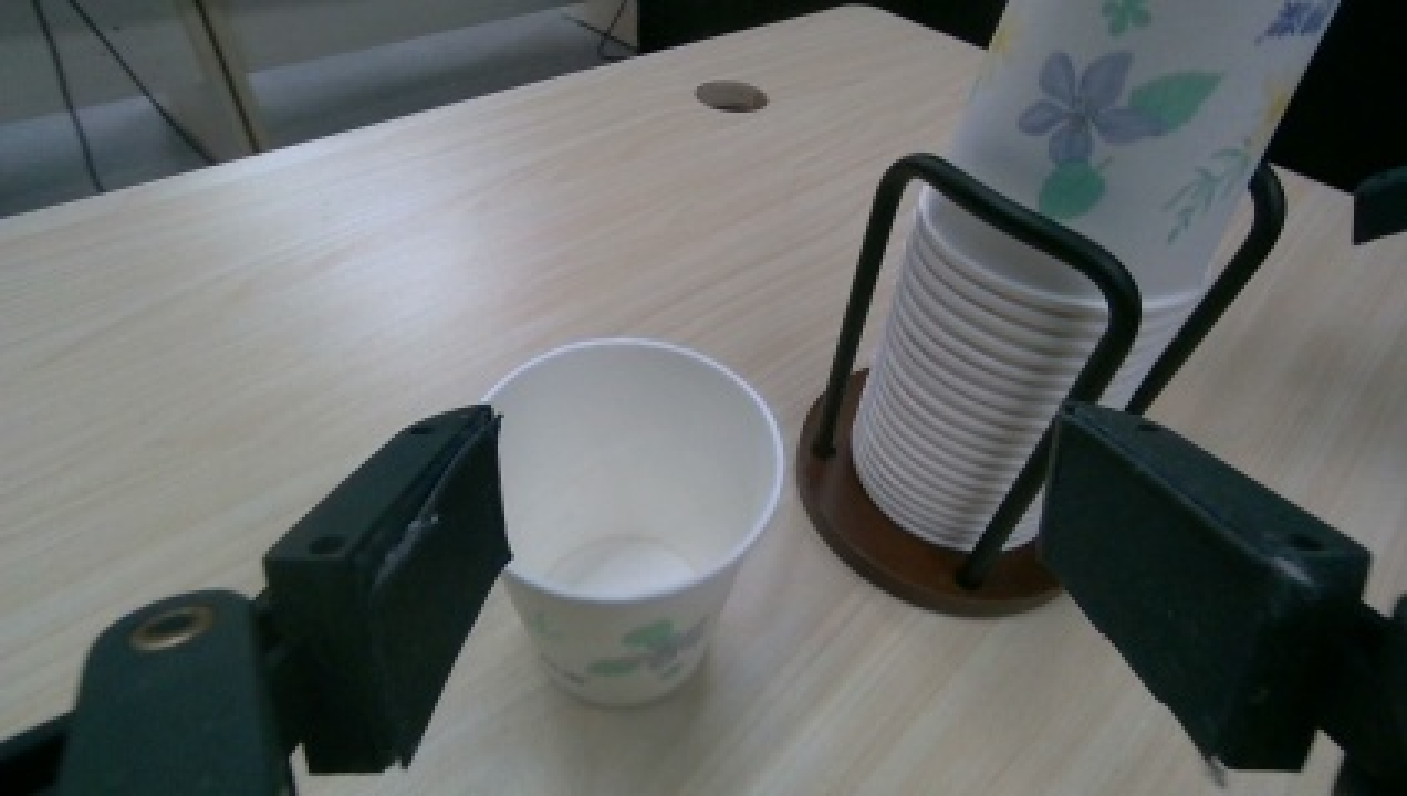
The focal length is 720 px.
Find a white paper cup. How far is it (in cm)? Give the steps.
Location: (642, 459)
Opposite edges: (625, 341), (663, 693)
Span in the image = sqrt((663 - 625)^2 + (693 - 341)^2) = 354 px
Physical span: about 9.4 cm
Depth = focal length * physical span / span in the image = 720 * 9.4 / 354 = 19.1 cm
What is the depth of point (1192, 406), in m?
0.307
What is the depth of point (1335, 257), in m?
0.407
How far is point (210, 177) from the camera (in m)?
0.362
